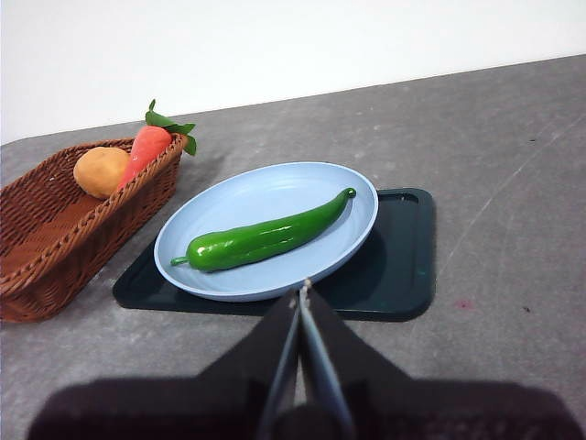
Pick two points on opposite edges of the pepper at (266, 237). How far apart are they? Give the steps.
Actual size ≈ 3.0 cm
Endpoints: (261, 222), (272, 256)
Size in the image = √((272 - 261)² + (256 - 222)²) = 36 px
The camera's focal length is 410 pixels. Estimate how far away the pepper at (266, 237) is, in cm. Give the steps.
Distance from the camera = focal length × actual size / size in the image = 410 × 3.0 / 36 = 34.2 cm
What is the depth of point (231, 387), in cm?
5.7
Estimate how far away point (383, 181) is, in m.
0.43
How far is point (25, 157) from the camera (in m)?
0.80
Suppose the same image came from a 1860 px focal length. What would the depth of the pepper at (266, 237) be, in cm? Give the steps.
Distance from the camera = focal length × actual size / size in the image = 1860 × 3.0 / 36 = 155.0 cm
